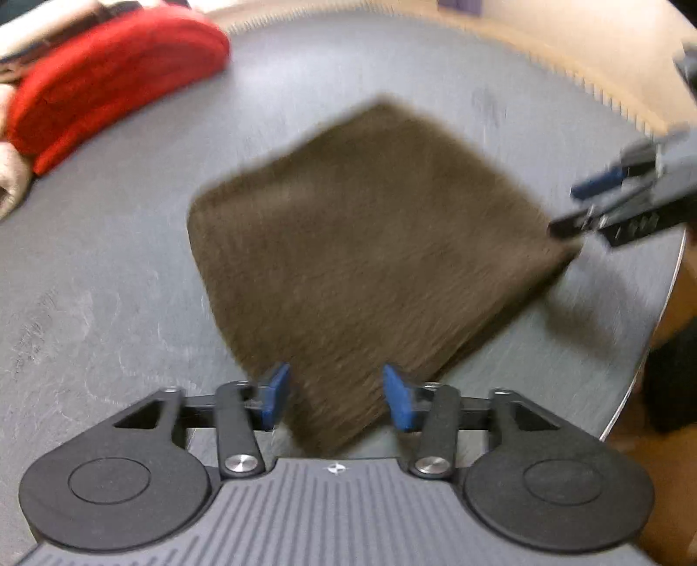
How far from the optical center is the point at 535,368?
243 mm

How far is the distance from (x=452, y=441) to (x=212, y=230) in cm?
25.9

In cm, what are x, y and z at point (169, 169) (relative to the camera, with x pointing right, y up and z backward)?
(-25.8, 18.3, -41.1)

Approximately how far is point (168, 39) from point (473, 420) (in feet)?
2.895

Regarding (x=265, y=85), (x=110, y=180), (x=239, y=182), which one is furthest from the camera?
(x=265, y=85)

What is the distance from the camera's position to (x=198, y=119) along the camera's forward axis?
0.499 metres

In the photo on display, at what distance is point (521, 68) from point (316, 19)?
0.836 meters

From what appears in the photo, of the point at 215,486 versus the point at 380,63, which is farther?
the point at 380,63

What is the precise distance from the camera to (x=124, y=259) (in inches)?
12.63

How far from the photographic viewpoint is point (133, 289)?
0.975 feet

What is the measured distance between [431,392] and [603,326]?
295 millimetres

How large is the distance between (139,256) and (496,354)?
0.386 meters

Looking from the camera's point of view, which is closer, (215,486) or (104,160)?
(215,486)

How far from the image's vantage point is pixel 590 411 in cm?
21.8

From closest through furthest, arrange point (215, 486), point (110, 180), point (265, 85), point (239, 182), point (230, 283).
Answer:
point (215, 486), point (230, 283), point (239, 182), point (110, 180), point (265, 85)

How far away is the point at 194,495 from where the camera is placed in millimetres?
47

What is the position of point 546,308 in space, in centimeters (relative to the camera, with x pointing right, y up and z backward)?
(20.2, -1.6, -27.3)

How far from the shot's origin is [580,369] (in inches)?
9.44

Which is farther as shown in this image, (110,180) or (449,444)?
(110,180)

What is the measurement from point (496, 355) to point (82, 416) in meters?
0.393

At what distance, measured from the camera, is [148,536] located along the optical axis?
0.034m

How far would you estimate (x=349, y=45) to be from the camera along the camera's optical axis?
0.721 metres

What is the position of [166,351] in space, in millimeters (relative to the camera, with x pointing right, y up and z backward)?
(-159, -54, -260)
